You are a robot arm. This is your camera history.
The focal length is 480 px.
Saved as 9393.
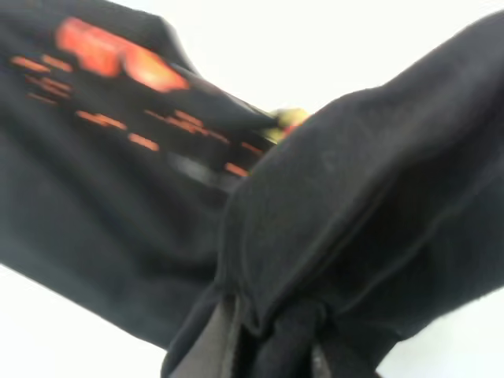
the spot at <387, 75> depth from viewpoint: 0.287 m
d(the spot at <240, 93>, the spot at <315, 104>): 0.046 m
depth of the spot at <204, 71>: 0.293 m
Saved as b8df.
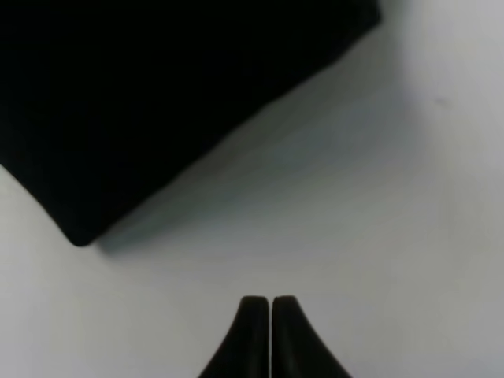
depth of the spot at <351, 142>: 0.202 m
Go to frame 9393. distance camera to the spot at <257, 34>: 0.295 m
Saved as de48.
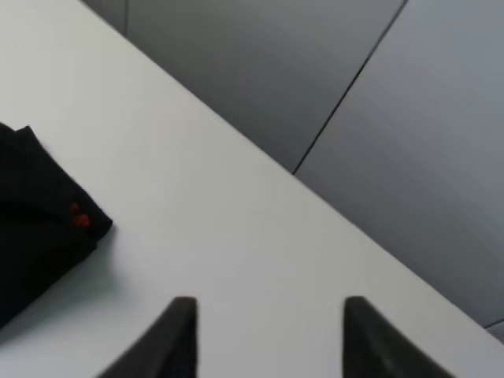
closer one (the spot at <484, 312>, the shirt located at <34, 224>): the shirt located at <34, 224>
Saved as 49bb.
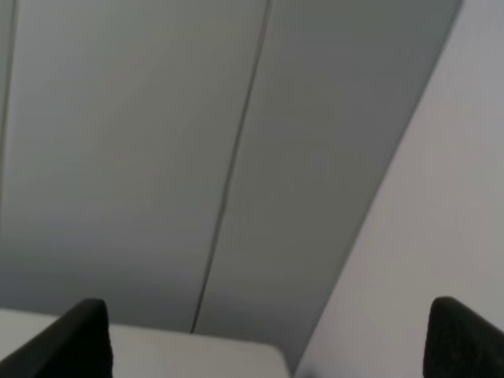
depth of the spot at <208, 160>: 0.652 m
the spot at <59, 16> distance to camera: 0.540 m
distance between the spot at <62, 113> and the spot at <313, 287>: 0.468 m
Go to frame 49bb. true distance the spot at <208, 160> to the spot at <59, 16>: 0.246 m
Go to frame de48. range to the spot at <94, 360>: 0.502 m
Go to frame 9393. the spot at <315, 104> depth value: 0.288 m
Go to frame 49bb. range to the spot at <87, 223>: 0.674 m
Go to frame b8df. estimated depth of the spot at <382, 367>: 0.218 m
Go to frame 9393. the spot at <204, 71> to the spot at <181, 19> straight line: 0.035 m
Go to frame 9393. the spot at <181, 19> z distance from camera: 0.296 m
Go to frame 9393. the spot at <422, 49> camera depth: 0.286 m
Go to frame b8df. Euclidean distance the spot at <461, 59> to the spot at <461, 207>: 0.060 m
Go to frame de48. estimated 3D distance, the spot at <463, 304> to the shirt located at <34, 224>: 0.620 m
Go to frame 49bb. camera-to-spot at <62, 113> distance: 0.593 m
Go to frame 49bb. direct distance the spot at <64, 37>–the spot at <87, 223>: 0.253 m
